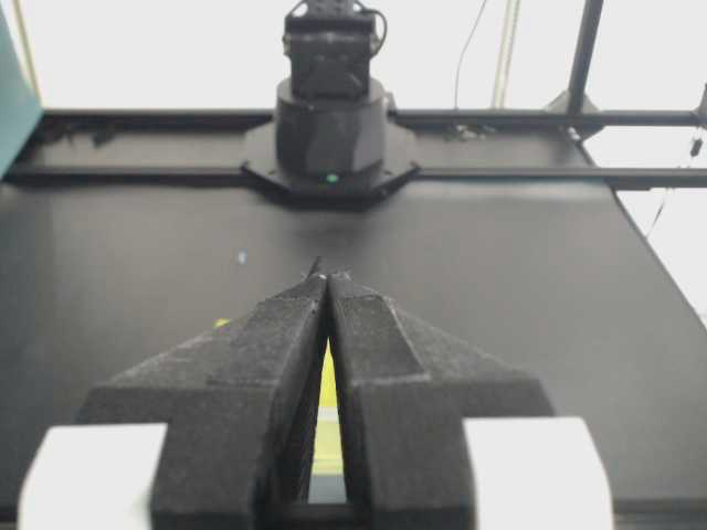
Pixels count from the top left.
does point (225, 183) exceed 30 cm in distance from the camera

yes

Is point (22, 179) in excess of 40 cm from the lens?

yes

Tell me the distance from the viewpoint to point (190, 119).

82.2 cm

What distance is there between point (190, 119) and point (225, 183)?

17.4 cm

